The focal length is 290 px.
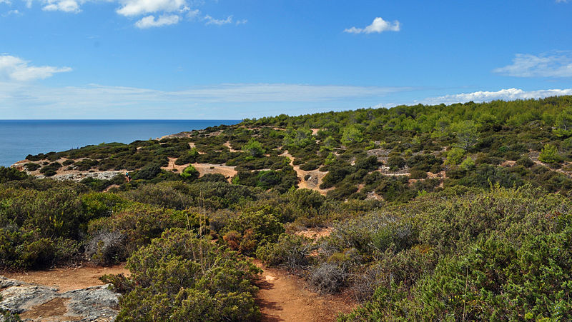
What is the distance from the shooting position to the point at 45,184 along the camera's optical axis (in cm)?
1252

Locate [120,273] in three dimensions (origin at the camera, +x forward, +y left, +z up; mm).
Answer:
(5230, 2949, -2000)

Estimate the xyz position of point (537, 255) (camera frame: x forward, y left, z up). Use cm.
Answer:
(270, -231, -87)

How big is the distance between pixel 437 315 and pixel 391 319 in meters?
0.48

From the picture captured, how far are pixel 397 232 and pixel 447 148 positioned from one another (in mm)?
26789

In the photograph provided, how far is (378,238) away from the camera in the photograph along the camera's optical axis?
5.27 metres

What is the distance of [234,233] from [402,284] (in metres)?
4.12

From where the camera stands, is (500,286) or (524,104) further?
(524,104)

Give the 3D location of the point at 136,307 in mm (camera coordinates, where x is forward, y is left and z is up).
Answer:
(3264, 1657, -1629)

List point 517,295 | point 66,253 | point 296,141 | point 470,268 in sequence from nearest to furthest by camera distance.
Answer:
point 517,295 → point 470,268 → point 66,253 → point 296,141

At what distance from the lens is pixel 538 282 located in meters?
2.53

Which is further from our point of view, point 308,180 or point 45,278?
point 308,180

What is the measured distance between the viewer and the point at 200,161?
32844mm

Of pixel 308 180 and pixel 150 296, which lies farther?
pixel 308 180

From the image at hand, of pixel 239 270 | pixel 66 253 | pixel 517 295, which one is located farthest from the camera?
pixel 66 253

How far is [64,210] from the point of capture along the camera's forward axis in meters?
6.43

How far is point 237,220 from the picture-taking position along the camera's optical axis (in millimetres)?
7273

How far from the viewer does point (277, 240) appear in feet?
22.7

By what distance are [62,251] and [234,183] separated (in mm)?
18250

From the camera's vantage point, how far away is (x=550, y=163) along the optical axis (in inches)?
807

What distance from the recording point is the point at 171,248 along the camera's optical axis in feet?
15.2

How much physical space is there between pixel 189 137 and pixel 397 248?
49755mm

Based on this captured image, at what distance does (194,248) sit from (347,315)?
8.06ft
